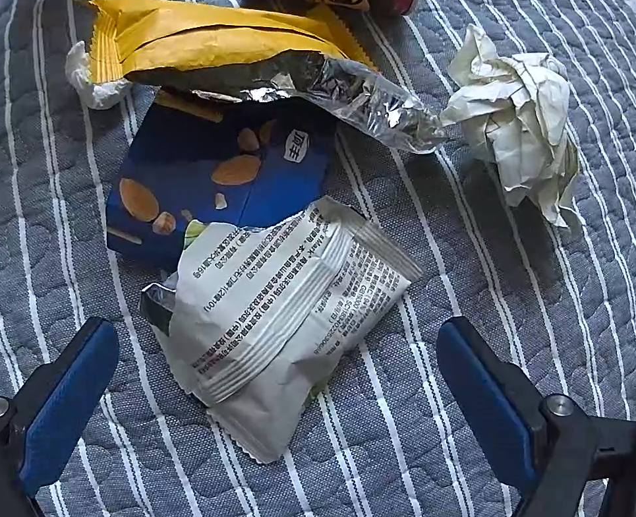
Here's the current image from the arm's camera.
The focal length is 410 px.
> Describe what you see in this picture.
Several pieces of packaging and crumpled paper lie on a grey quilted fabric with white stripes. There is a white wrapper with printed text, a dark blue packet with pictures of almonds, and a yellow wrapper with a silver inside. Two blue-padded gripper jaws reach in from the lower corners.
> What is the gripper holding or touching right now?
The gripper isn't holding anything; the space between its jaws has a wrapper lying ahead of it, but the jaws aren't closed on it.
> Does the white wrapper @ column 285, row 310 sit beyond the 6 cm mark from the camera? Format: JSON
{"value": true}
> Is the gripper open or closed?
It is open.
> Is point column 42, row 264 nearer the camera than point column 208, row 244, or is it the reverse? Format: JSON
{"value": "point column 208, row 244"}
